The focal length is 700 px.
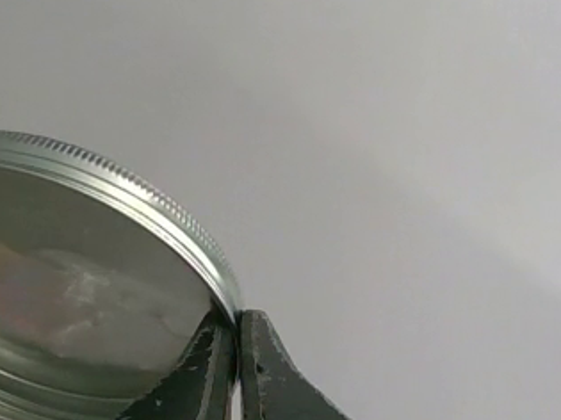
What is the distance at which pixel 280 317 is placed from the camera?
0.645 metres

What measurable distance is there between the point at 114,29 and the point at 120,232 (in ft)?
1.694

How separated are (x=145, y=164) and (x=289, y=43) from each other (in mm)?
165

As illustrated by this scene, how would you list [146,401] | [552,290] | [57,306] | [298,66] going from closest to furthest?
[146,401] → [57,306] → [298,66] → [552,290]

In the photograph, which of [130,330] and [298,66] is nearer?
[130,330]

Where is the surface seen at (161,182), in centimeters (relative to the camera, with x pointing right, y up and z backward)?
(-10.7, 2.4, -62.5)

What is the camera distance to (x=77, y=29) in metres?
0.603

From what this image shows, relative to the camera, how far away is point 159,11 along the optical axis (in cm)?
61.1

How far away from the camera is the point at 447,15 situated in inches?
24.20

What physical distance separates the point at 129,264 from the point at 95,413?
0.051 meters

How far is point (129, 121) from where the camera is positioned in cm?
61.5

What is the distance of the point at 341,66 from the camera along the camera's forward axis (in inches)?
24.07

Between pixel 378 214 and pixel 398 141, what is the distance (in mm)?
67

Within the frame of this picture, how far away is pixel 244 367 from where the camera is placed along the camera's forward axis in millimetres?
118

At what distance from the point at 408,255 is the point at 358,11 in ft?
0.722

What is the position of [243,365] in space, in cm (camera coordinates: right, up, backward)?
(-0.7, -2.7, -12.0)

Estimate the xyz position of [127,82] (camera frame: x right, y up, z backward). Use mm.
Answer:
(-135, 112, -612)

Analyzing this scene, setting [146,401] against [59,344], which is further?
[59,344]

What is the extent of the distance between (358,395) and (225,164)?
0.825 feet

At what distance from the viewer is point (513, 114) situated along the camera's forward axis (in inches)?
24.81

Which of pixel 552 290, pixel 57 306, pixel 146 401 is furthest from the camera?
pixel 552 290

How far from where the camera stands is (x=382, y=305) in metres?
0.647

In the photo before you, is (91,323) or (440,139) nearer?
(91,323)
